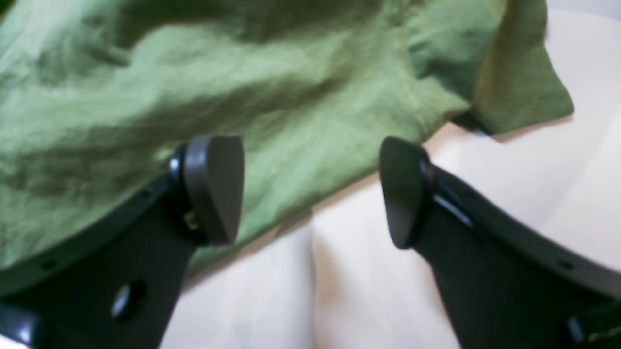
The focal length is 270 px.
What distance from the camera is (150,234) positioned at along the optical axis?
2.64 inches

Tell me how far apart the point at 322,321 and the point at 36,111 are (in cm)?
21.7

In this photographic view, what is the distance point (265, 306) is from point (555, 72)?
254mm

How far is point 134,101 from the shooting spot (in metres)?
0.162

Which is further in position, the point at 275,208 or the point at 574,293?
the point at 275,208

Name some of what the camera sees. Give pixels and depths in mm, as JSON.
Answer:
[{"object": "fabric", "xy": [194, 72], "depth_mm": 169}]

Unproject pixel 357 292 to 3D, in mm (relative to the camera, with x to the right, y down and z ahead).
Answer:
(29, 76, 170)

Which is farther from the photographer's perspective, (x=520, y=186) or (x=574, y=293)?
(x=520, y=186)

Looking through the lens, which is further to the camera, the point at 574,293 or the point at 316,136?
the point at 316,136

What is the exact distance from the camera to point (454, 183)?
0.240 feet

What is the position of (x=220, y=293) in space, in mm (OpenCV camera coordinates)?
(-56, 73, 163)

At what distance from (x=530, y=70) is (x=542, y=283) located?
19.9 centimetres

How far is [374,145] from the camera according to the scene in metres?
0.175

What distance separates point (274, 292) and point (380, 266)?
7.0 centimetres

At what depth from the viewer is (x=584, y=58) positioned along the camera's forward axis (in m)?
0.193

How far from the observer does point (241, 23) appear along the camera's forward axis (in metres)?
0.173

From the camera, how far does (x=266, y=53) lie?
0.175 metres

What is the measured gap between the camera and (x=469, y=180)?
7.12 inches
